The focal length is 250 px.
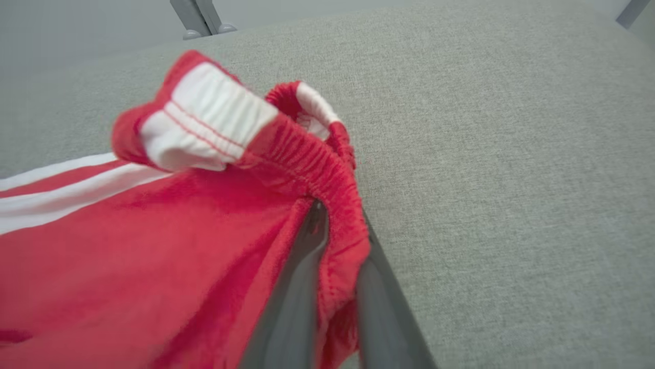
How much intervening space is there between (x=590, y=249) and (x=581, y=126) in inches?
3.35

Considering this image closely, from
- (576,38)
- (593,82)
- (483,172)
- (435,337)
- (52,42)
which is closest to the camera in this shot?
(435,337)

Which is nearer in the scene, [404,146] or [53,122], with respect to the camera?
[404,146]

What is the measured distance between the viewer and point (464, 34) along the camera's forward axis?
0.213 meters

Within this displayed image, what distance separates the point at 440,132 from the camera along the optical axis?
0.529 feet

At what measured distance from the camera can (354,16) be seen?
247mm

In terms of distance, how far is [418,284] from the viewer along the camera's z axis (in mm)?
121

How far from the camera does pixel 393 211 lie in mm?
138

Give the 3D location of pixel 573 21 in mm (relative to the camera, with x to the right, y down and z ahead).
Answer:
(228, -150, 219)

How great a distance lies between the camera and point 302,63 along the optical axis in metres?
0.210

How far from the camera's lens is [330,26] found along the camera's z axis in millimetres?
240

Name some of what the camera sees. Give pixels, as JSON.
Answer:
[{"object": "red hem", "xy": [337, 205]}]

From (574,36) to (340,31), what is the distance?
204mm

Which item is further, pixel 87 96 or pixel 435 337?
pixel 87 96

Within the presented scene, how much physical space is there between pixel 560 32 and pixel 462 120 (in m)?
0.152

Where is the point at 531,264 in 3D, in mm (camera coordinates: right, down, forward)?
(101, 40, 121)

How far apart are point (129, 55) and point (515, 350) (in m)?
0.391

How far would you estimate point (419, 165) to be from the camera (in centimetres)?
15.0
